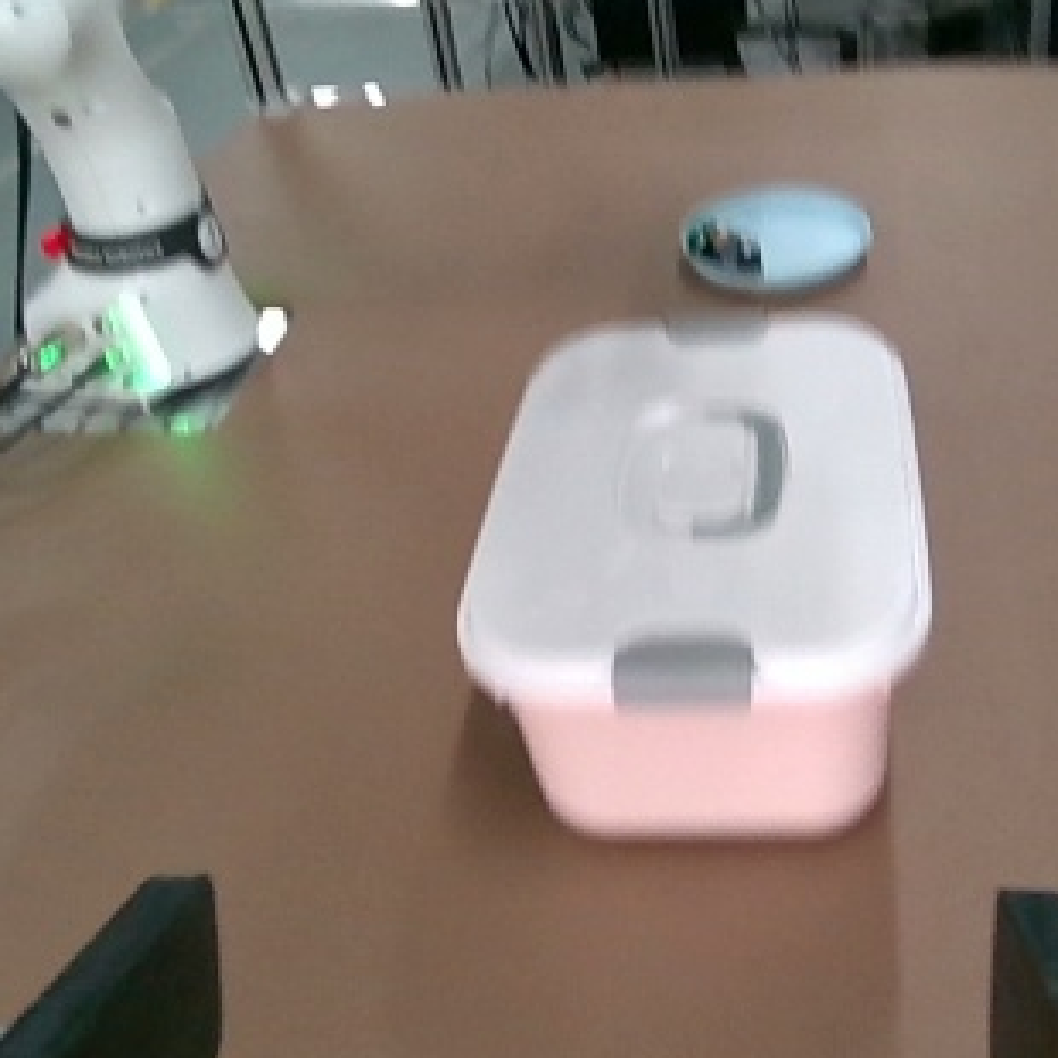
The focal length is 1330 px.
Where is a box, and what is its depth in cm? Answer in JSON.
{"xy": [701, 581], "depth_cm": 66.1}
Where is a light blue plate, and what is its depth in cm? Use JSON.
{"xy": [807, 233], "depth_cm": 130.9}
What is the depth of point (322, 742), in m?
0.808
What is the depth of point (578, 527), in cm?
69.9
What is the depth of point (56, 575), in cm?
96.6
